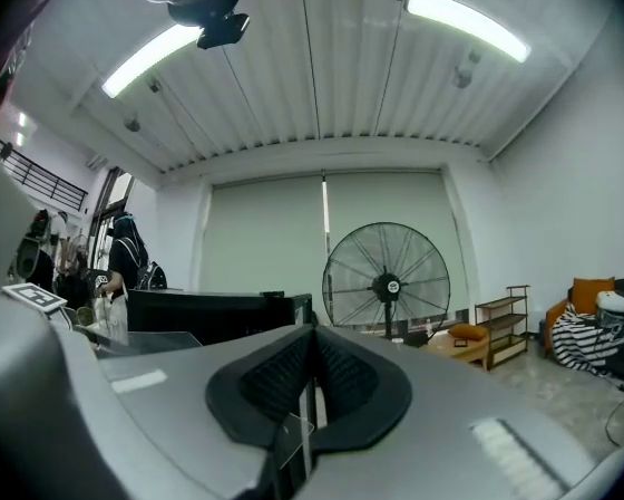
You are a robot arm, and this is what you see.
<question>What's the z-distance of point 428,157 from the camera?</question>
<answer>The estimated depth of point 428,157 from the camera is 182 centimetres.</answer>
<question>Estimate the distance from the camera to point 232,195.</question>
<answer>Relative to the camera, point 232,195 sits at a depth of 226 centimetres.</answer>
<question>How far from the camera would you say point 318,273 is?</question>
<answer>From the look of it, point 318,273 is 193 centimetres from the camera.</answer>
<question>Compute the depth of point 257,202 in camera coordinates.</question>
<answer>Point 257,202 is at a depth of 219 centimetres.</answer>
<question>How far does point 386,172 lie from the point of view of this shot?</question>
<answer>The camera sees point 386,172 at a depth of 204 centimetres.</answer>
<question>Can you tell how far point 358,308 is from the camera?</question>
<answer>In camera coordinates, point 358,308 has a depth of 93 centimetres.</answer>
